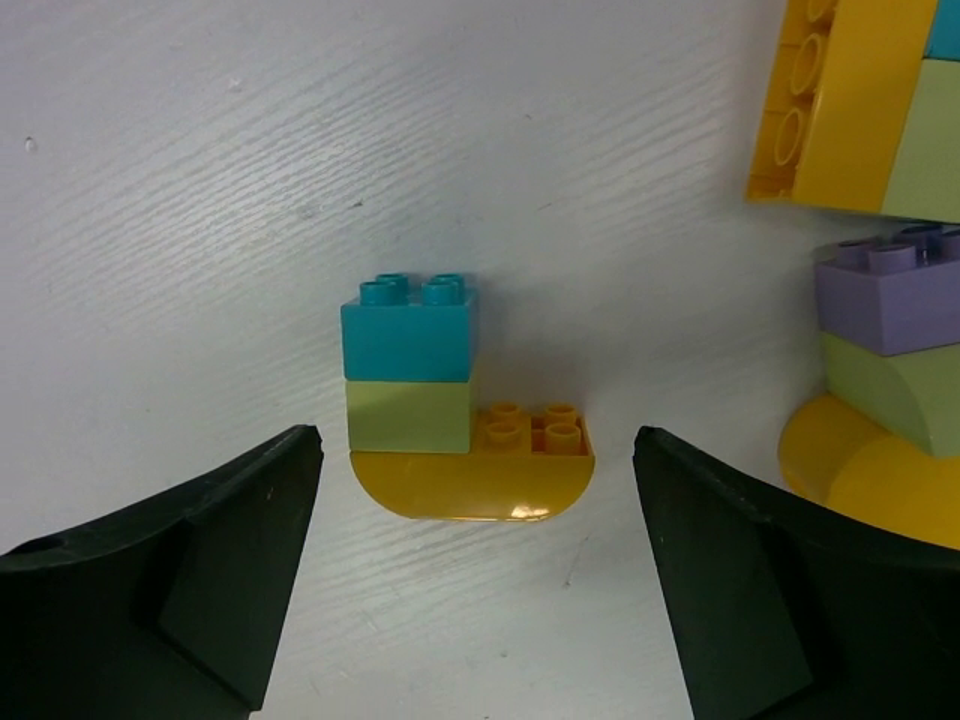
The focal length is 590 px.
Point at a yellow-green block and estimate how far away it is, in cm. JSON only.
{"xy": [392, 416], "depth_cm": 14.9}
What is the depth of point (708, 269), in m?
0.164
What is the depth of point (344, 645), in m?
0.207
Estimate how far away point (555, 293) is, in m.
0.170
